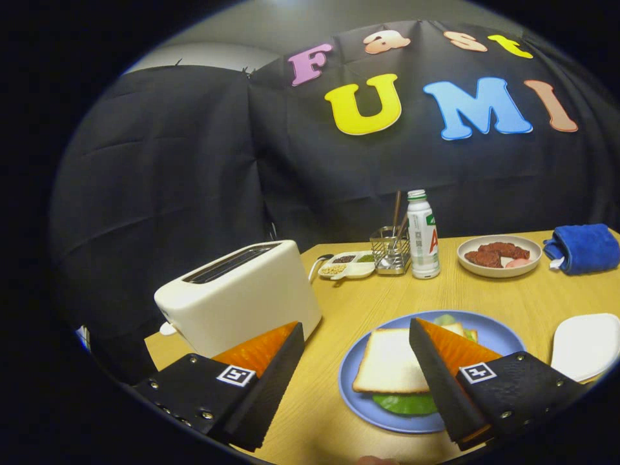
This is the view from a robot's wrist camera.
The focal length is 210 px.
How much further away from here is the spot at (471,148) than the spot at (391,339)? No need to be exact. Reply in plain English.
Around 31 cm deeper.
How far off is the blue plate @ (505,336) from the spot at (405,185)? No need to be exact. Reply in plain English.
I get 64 cm.
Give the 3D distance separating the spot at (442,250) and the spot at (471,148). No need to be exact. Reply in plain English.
About 42 cm apart.
